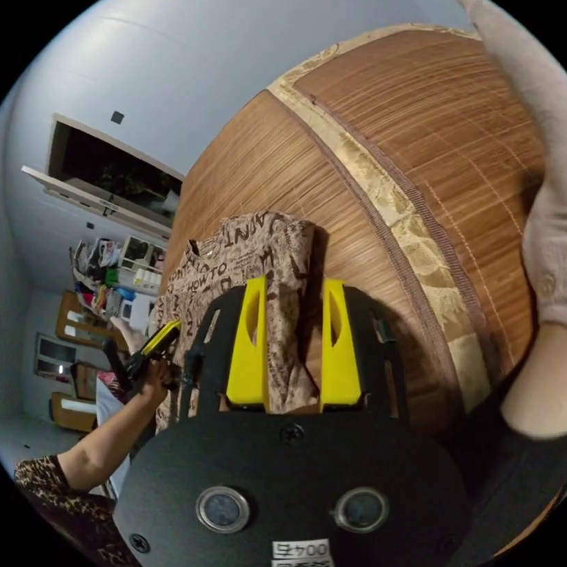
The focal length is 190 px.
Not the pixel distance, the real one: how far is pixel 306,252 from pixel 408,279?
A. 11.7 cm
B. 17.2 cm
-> A
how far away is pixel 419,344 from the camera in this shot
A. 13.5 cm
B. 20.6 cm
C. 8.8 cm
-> A
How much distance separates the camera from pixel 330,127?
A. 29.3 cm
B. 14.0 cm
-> A
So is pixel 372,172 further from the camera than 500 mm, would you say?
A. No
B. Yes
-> A
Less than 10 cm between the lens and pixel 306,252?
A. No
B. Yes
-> A
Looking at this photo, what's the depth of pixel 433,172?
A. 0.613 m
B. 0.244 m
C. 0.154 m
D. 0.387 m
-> C
